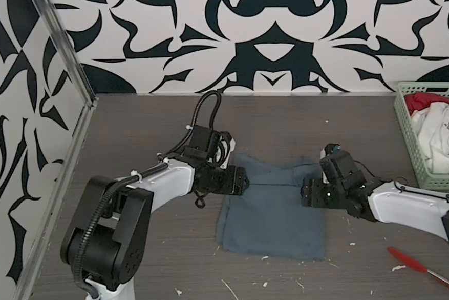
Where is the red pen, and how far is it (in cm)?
(394, 252), 88.9 cm
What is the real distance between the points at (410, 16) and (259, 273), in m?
0.786
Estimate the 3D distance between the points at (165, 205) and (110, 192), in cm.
10.2
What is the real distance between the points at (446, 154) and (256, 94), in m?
0.594
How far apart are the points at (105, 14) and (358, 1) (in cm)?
68.3
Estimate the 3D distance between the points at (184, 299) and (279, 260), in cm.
22.8
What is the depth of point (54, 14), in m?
1.036
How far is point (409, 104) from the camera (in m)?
1.134
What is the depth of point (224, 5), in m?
1.045
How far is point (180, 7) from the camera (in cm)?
105.4
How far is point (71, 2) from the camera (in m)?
1.042
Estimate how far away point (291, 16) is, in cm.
107.2
